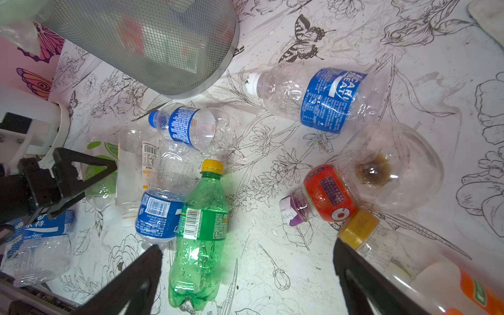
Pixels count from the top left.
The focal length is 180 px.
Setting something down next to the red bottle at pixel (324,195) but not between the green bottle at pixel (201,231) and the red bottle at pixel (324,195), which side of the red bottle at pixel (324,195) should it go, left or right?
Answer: Right
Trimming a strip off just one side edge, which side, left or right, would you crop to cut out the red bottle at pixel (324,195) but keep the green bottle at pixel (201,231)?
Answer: Right
